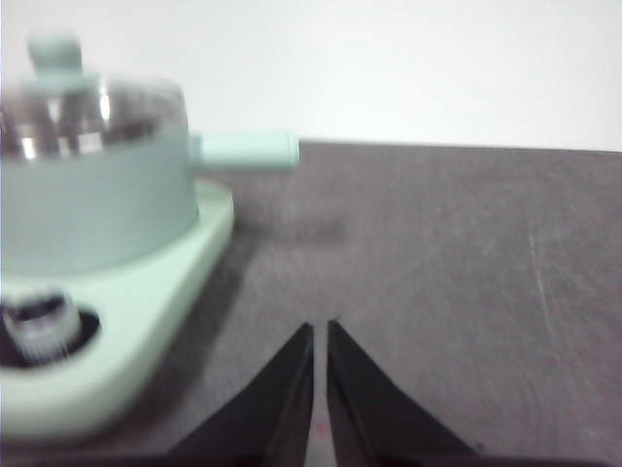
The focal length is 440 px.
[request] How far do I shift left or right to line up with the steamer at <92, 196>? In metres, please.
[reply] Looks like 0.137m to the left.
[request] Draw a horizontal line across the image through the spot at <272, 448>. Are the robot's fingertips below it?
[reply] No.
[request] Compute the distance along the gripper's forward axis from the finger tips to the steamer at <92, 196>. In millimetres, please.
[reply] Roughly 151mm.
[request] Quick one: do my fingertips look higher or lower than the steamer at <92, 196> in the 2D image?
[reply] In the 2D image, the fingertips appear lower than the steamer at <92, 196>.
